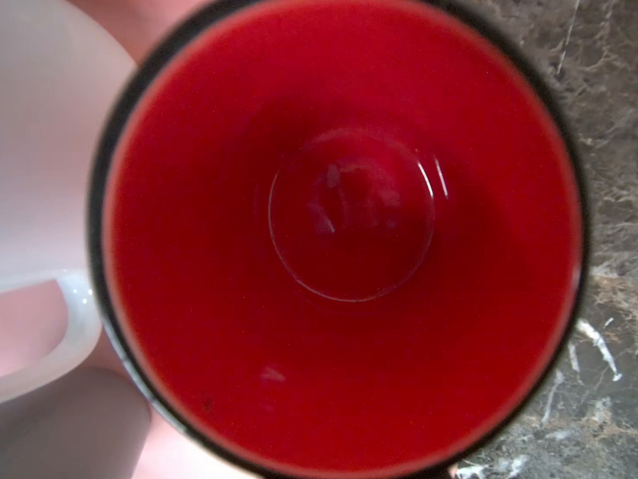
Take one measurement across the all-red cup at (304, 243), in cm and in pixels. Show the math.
True size ≈ 9.9 cm
Opposite edges: (89, 243), (587, 243)
Apparent size = 587 − 89 = 498 px
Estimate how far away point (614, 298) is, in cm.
15.1
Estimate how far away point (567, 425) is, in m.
0.171
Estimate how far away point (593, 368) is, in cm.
16.1
